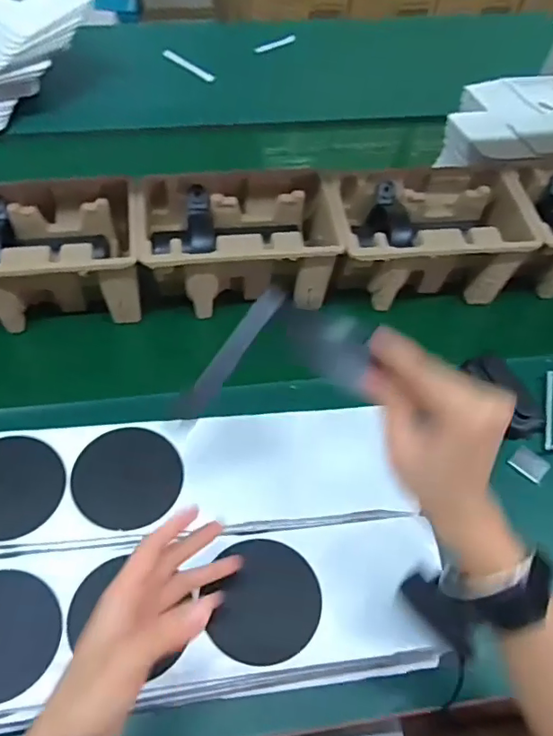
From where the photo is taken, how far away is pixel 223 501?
1.431 feet

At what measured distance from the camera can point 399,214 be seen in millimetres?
644

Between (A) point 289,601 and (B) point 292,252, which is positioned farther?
(B) point 292,252

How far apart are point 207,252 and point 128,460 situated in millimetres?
256

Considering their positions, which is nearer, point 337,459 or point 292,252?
point 337,459

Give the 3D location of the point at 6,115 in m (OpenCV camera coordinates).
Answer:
(-0.423, -0.390, 0.858)

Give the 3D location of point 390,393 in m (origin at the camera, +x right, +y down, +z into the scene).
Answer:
(0.070, 0.017, 0.328)

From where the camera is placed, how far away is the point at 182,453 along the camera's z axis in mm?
449

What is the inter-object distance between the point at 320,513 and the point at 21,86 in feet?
2.75

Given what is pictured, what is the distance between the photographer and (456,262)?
2.260ft

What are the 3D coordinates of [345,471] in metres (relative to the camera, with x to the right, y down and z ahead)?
(0.059, 0.092, 0.448)

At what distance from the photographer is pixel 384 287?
0.67 metres

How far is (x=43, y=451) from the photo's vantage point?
0.45 metres

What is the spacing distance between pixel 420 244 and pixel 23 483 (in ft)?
1.59

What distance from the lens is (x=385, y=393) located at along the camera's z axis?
1.080 feet

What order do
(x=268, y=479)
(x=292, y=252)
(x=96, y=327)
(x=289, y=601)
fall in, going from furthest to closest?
(x=96, y=327) → (x=292, y=252) → (x=268, y=479) → (x=289, y=601)

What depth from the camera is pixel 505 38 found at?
1534 mm

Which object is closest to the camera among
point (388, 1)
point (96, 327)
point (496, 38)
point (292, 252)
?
point (292, 252)

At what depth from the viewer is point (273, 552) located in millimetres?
423

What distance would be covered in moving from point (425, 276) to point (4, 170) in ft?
2.72

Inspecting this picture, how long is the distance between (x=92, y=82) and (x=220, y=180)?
1.592 ft

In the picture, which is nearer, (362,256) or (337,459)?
(337,459)

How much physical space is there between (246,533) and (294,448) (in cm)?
8.4
